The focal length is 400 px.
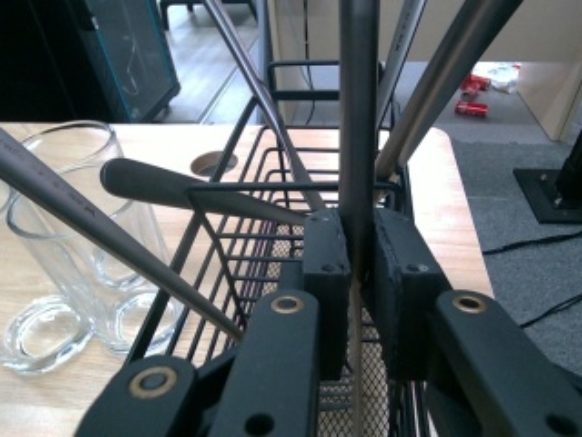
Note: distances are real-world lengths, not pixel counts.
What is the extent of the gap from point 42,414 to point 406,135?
260 millimetres

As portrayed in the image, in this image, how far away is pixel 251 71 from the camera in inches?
8.96

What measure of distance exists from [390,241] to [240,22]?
3.44 metres

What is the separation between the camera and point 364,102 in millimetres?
84

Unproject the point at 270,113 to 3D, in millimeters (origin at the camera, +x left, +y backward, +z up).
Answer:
(11, -230, 60)

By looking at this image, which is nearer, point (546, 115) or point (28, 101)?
point (28, 101)

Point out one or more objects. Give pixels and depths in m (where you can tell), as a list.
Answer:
- utensil (357, 110): 0.085 m
- glasses (39, 264)
- black wire basket (239, 246)

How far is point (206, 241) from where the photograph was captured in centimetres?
33.6

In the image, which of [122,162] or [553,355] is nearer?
[122,162]

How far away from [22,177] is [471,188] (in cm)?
148.9

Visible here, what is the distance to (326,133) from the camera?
45.4cm

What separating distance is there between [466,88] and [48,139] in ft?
6.91

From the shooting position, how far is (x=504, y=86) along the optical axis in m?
1.96

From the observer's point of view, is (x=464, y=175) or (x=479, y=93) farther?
(x=479, y=93)

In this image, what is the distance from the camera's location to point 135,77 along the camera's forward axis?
5.750 feet

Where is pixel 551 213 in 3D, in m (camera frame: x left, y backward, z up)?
(-0.856, -1.225, 0.015)

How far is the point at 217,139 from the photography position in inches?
18.23

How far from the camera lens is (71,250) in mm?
194
